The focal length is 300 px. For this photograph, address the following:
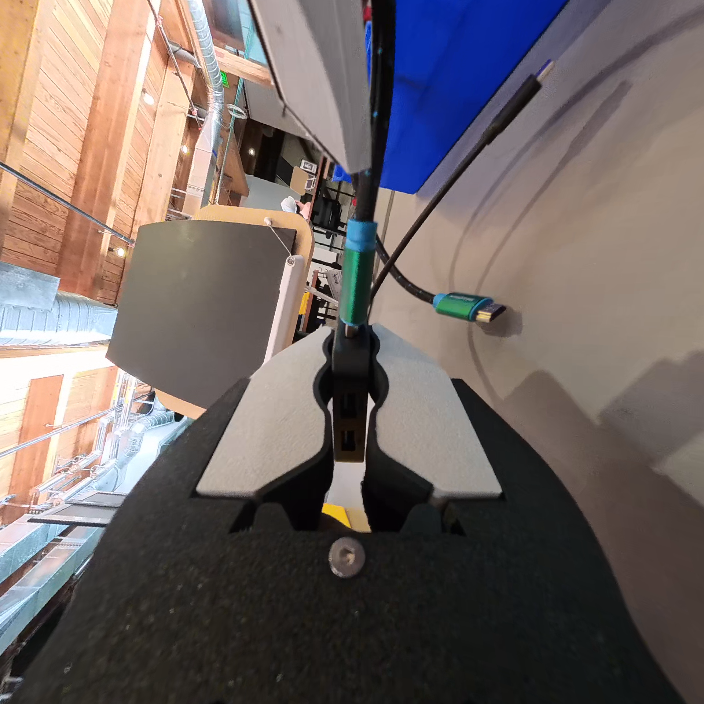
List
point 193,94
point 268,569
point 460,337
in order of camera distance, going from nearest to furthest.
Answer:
point 268,569
point 460,337
point 193,94

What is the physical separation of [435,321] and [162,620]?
232 millimetres

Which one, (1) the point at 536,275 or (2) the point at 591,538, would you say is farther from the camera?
(1) the point at 536,275

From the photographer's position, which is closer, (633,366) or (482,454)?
(482,454)

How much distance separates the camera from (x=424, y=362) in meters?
0.102

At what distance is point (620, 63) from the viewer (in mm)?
129

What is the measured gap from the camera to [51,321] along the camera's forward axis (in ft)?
7.632

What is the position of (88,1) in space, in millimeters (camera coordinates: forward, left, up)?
(3035, 2707, 3604)

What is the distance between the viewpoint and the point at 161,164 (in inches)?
181.37

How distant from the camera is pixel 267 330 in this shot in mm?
420

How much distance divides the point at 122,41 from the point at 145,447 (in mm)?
5307

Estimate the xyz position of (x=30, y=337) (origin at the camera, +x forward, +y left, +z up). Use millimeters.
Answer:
(2191, 2382, 110)

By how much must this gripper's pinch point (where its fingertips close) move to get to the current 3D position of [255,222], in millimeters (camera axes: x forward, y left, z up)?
(304, 145, 186)

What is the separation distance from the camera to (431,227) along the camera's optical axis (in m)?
0.297

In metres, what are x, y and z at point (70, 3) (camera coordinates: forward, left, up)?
(2.838, 2.708, 3.353)

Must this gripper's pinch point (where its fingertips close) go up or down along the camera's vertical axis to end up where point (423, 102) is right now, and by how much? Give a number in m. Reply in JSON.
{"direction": "up", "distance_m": 0.192}

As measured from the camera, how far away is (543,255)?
14.7cm

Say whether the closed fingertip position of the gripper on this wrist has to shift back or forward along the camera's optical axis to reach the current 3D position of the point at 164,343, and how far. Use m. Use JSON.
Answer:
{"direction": "forward", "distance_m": 0.362}

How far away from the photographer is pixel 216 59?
4411mm

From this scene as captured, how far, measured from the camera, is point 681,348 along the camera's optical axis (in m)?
0.088

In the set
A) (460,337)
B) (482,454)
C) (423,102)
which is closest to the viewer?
(482,454)

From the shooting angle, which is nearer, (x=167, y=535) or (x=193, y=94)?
(x=167, y=535)

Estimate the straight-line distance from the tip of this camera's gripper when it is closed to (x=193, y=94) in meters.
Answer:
6.966

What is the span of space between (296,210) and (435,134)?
13.405ft

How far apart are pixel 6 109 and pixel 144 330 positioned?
3.262m

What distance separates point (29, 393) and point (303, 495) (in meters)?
4.904

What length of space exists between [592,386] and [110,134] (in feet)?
16.548
